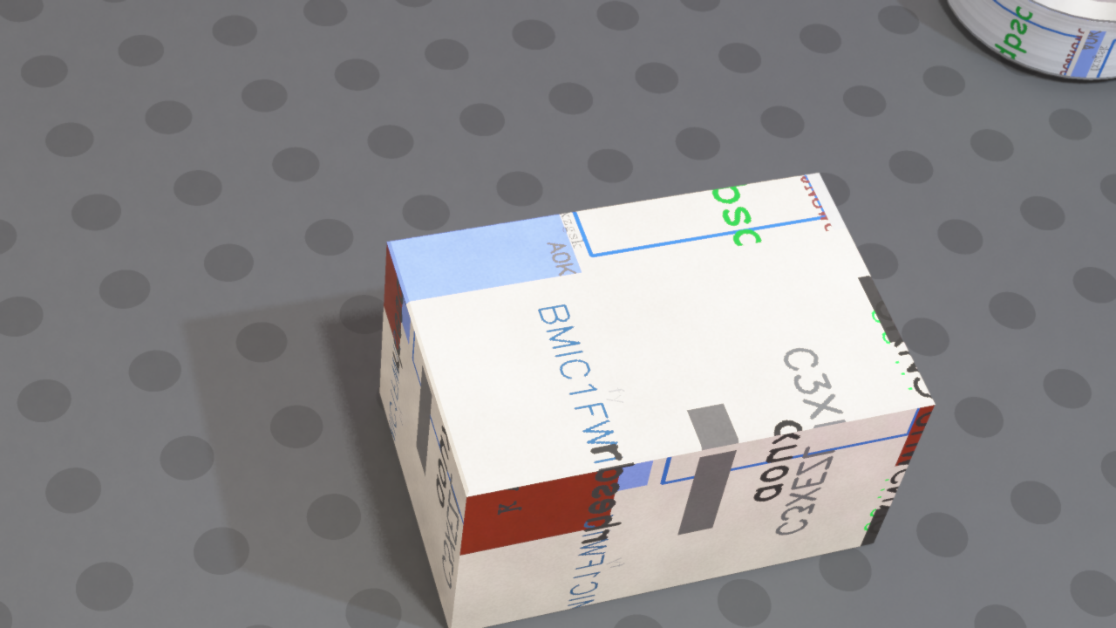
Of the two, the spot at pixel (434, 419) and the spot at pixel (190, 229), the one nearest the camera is the spot at pixel (434, 419).
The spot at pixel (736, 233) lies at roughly 20 inches from the camera.
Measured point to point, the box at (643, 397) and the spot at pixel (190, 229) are 7 inches apart.
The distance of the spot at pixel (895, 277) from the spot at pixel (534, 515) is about 7 inches.
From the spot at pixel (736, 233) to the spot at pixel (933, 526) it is 4 inches.
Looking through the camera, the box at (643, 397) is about 18 inches away.
